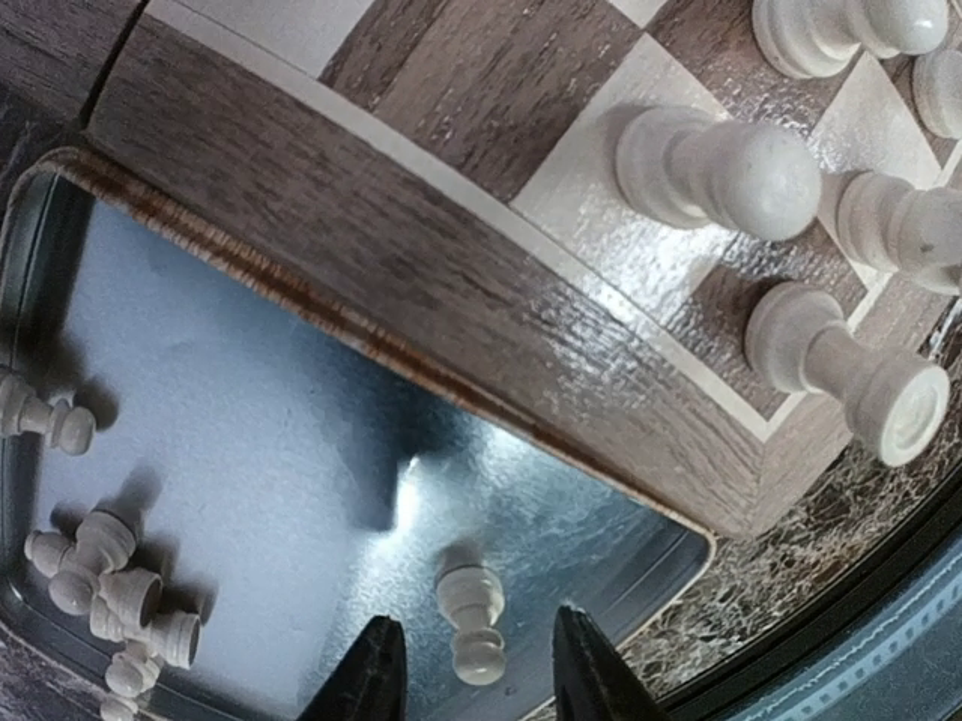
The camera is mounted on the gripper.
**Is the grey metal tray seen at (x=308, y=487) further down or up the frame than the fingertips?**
Up.

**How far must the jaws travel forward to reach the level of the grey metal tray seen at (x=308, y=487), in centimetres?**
2.4 cm.

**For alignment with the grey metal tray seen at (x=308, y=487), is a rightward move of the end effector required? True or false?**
False.

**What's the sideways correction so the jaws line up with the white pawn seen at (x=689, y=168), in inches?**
Right: 0.8 in.

